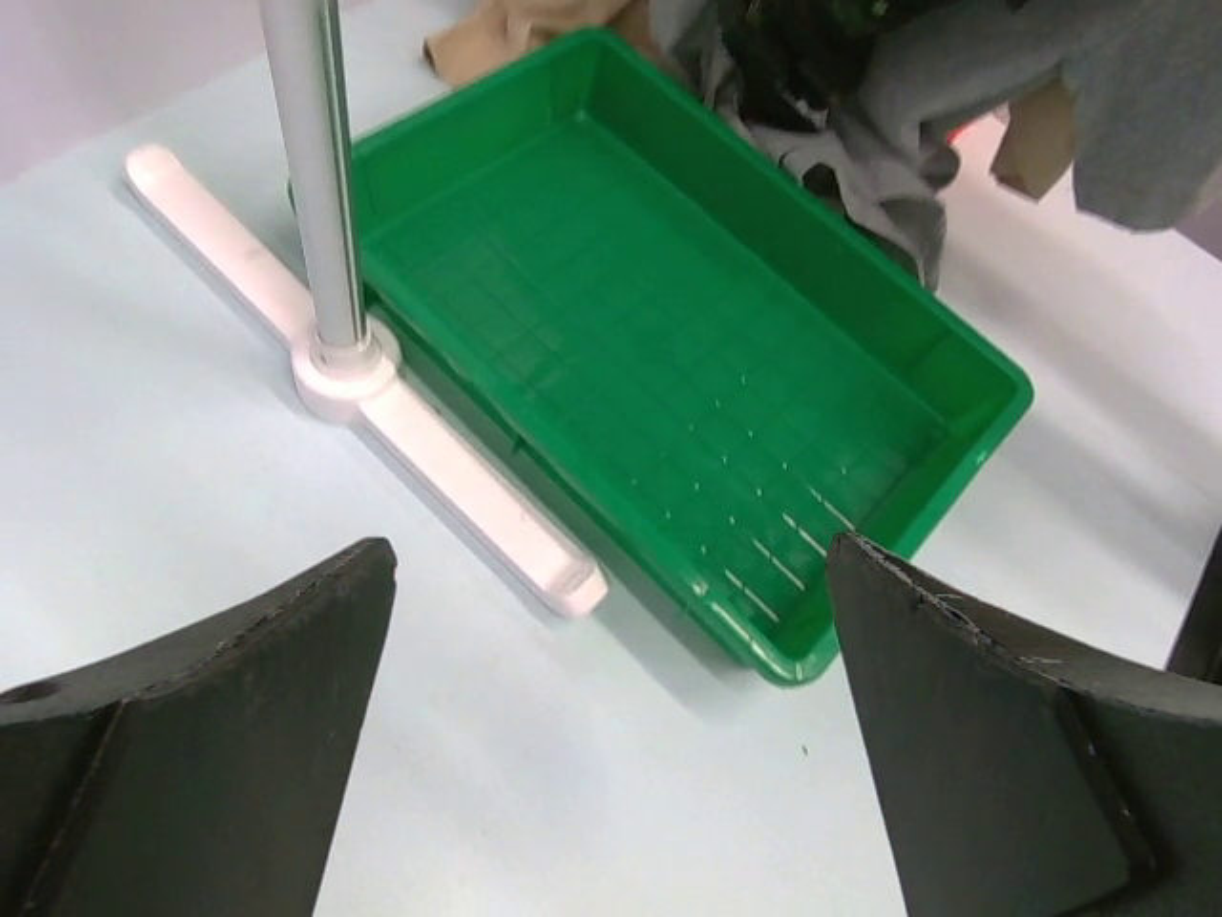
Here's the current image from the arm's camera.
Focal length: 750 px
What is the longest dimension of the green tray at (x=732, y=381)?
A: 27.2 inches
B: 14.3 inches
B
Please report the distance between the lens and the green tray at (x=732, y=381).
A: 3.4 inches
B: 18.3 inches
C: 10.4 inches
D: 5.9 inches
B
